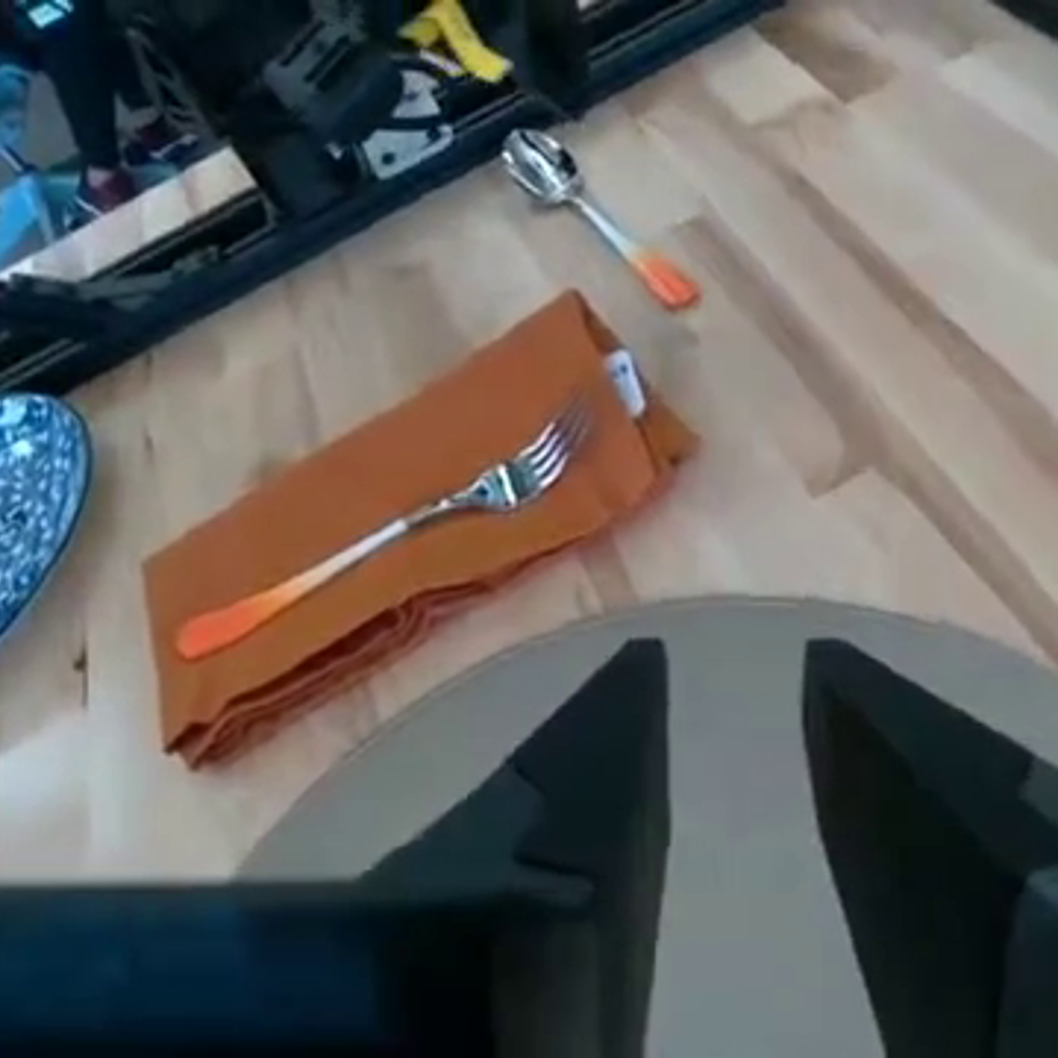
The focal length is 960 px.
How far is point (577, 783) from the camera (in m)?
0.069
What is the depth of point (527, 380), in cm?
40.9
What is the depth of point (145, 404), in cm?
52.5
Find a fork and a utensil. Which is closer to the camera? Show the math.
Fork: pixel (515, 480), depth: about 38.4 cm
Utensil: pixel (542, 166), depth: about 51.4 cm
Comparison: 38.4 < 51.4
Closer to the camera: fork
